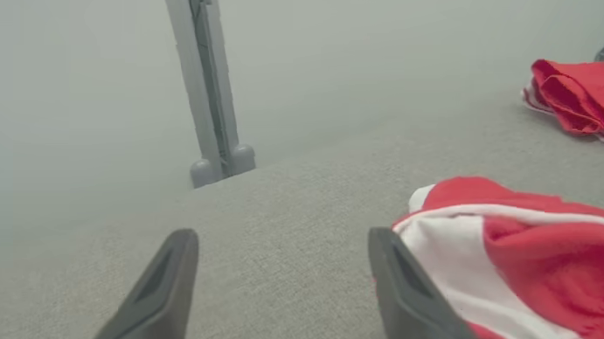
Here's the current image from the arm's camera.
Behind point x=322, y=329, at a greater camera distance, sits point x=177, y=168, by 466 millimeters.
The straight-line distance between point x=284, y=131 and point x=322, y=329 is 572 millimeters.
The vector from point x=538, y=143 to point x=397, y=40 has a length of 454 millimeters.
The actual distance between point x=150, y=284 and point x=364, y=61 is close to 754 millimeters.
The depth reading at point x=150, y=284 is 84 millimeters.
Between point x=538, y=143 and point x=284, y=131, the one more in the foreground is point x=538, y=143.
